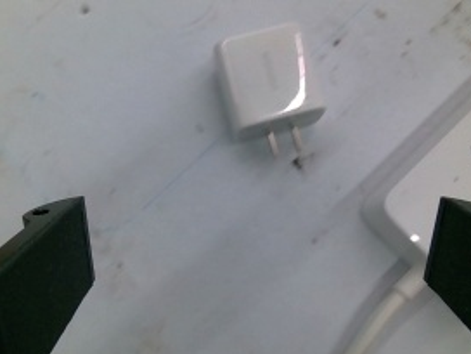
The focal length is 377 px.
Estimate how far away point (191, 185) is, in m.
0.208
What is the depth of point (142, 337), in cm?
19.7
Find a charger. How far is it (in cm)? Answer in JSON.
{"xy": [270, 80], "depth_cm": 18.9}
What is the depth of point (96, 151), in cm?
21.1
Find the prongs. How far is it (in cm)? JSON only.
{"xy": [295, 139], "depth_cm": 21.0}
